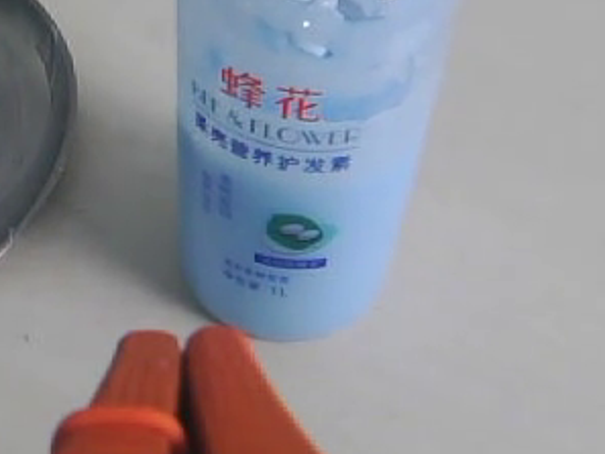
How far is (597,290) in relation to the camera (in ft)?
1.461

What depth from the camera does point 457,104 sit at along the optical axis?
0.498 metres

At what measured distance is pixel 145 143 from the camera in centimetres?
47.1

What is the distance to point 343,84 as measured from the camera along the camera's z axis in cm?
29.4

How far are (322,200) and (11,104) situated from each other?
201 millimetres

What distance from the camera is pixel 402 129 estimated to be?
1.065ft

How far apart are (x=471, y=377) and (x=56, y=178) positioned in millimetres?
193

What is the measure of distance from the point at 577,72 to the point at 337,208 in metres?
0.225

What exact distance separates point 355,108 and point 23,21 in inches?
9.98

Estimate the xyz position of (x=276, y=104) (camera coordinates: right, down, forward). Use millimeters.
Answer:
(-8, -36, 300)

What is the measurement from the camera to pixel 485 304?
43.6cm

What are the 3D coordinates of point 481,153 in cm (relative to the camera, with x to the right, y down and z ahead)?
(8.3, -3.5, 48.2)

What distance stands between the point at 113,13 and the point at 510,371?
266mm

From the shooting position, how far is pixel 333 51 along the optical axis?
286mm

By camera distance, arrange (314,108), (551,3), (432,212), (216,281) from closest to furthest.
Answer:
(314,108)
(216,281)
(432,212)
(551,3)

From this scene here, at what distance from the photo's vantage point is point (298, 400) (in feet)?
1.326

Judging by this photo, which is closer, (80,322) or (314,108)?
(314,108)

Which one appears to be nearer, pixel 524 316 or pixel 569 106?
pixel 524 316

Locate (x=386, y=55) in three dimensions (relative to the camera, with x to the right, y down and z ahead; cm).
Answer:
(2.4, -4.9, 29.2)

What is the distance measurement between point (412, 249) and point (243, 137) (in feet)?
0.498

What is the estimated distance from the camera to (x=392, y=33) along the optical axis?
0.288 metres

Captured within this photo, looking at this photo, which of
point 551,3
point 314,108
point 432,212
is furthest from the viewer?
point 551,3

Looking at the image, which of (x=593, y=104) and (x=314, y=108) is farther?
(x=593, y=104)
